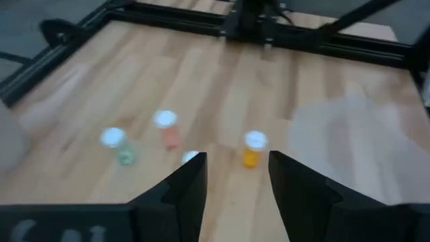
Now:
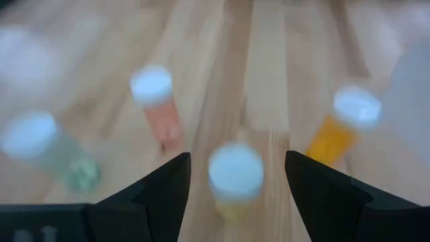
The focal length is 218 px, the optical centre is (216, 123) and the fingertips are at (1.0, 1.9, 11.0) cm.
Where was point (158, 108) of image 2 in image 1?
[167, 129]
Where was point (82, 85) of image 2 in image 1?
[127, 106]
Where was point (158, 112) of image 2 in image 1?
[167, 131]
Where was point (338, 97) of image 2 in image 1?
[246, 135]
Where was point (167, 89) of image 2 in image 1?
[172, 122]
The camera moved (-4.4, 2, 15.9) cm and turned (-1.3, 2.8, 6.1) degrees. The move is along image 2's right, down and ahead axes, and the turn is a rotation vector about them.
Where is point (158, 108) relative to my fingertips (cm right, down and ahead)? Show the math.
Match in image 1: (167, 129)
Lens distortion: small
Without the rotation = (167, 129) rotated by (1.3, -2.8, -6.1) degrees = (156, 130)
Parallax in y = 130 - 108 = 22 px
Pixels from centre = 130 - 123 = 7 px
Depth = (focal length * move down - pixels from centre * move ahead) / parallax = (218 * 2 - 7 * 15.9) / 22 = (436 - 111.3) / 22 = 324.7 / 22 = 14.8 cm
Right of the camera = (x - centre x) * depth / focal length = (158 - 216) * 14.8 / 218 = -3.9 cm
Down from the camera = (y - centre y) * depth / focal length = (108 - 123) * 14.8 / 218 = -1.0 cm
Offset = (right, down, depth) - fingertips = (-3.9, -1.0, 14.8) - (1.0, 1.9, 11.0) = (-4.9, -2.9, 3.8) cm
If I closed now, would that point be between the fingertips? no
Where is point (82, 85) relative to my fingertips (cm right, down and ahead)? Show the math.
Match in image 1: (127, 106)
Lens distortion: small
Without the rotation = (127, 106) rotated by (1.3, -2.8, -6.1) degrees = (113, 111)
Parallax in x = 113 - 82 = 31 px
Pixels from centre = 113 - 216 = -103 px
Depth = (focal length * move right - pixels from centre * move ahead) / parallax = (218 * (-4.4) - (-103) * 15.9) / 31 = (-959.2 - (-1637.7)) / 31 = 678.5 / 31 = 21.9 cm
Right of the camera ≈ -13.6 cm
Down from the camera ≈ -3.8 cm
Offset = (right, down, depth) - fingertips = (-13.6, -3.8, 21.9) - (1.0, 1.9, 11.0) = (-14.6, -5.7, 10.9) cm
If I closed now, would that point be between the fingertips? no
